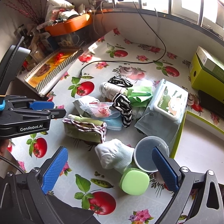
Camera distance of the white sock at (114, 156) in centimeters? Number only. 20.4
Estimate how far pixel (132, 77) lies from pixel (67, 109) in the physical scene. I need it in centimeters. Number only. 24.9
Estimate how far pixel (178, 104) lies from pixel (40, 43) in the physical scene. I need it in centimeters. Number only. 84.7
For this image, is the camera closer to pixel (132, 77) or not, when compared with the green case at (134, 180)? No
